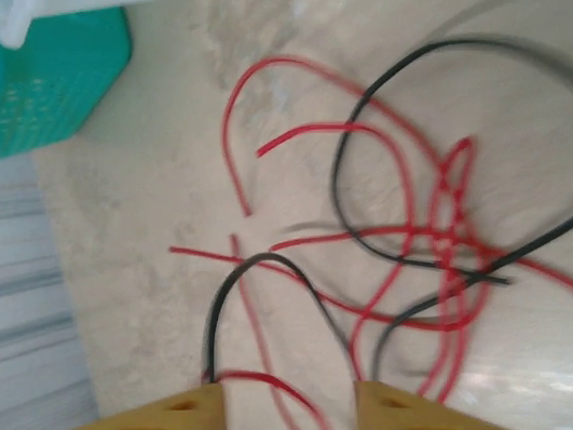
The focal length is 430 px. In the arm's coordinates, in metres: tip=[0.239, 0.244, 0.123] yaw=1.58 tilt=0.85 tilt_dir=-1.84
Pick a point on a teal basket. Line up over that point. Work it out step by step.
Teal basket: at (14, 101)
Where the gripper would land: (504, 287)
Error right in the image ≈ -0.297 m
Error up in the image ≈ 0.083 m
Image right, in the arm's axes = (cos(yaw), sin(yaw)) = (cos(1.58), sin(1.58)) = (-0.009, 1.000)
Image up, in the arm's axes = (-sin(yaw), cos(yaw)) = (-1.000, -0.009)
Move = error right · image right + error up · image up = -0.297 · (-0.009, 1.000) + 0.083 · (-1.000, -0.009) = (-0.080, -0.298) m
New position = tip + move = (0.239, 0.244) + (-0.080, -0.298) = (0.159, -0.054) m
Length of the move = √((-0.080)² + (-0.298)²) = 0.309 m
Lined up before moving (within 0.02 m)? 0.309 ≥ 0.02, so no
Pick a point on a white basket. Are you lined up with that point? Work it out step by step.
White basket: at (12, 11)
Where the gripper would land: (504, 287)
Error right in the image ≈ -0.195 m
Error up in the image ≈ 0.117 m
Image right, in the arm's axes = (cos(yaw), sin(yaw)) = (cos(1.58), sin(1.58)) = (-0.009, 1.000)
Image up, in the arm's axes = (-sin(yaw), cos(yaw)) = (-1.000, -0.009)
Move = error right · image right + error up · image up = -0.195 · (-0.009, 1.000) + 0.117 · (-1.000, -0.009) = (-0.115, -0.196) m
New position = tip + move = (0.239, 0.244) + (-0.115, -0.196) = (0.124, 0.048) m
Length of the move = √((-0.115)² + (-0.196)²) = 0.227 m
Lined up (within 0.02 m)? 0.227 ≥ 0.02, so no
